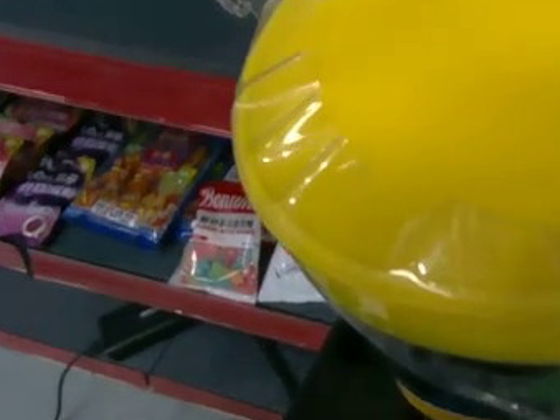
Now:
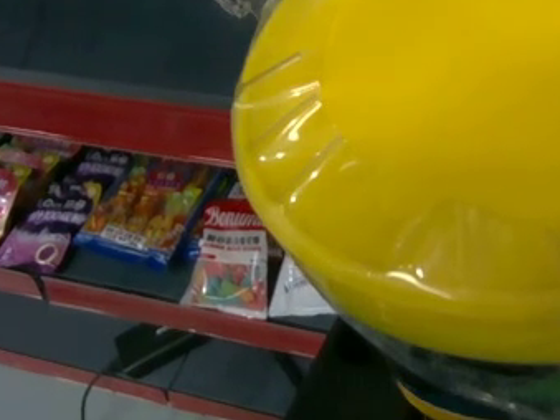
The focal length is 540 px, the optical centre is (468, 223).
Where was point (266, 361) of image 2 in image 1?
[252, 347]
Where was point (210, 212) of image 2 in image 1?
[205, 193]
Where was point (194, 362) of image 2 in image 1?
[177, 348]
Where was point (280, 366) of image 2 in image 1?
[264, 352]
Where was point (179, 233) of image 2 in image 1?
[171, 213]
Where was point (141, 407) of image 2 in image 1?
[120, 390]
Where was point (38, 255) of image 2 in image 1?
[26, 227]
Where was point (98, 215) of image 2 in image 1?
[89, 190]
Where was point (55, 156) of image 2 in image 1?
[49, 129]
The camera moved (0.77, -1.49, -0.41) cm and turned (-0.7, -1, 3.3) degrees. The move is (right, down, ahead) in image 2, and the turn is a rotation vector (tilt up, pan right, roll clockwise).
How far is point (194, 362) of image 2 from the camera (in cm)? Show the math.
In image 1: (177, 348)
Lens distortion: small
Corrected for the turn = (177, 348) rotated by (0.7, 1, -3.3) degrees = (197, 356)
Disparity in y = 356 - 362 = -6 px, too small to triangulate
Depth by eye: about 112.5 cm
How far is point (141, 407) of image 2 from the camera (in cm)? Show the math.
In image 1: (120, 390)
Lens distortion: small
Corrected for the turn = (120, 390) rotated by (0.7, 1, -3.3) degrees = (144, 400)
Disparity in y = 400 - 407 = -7 px, too small to triangulate
Depth by eye: about 115.4 cm
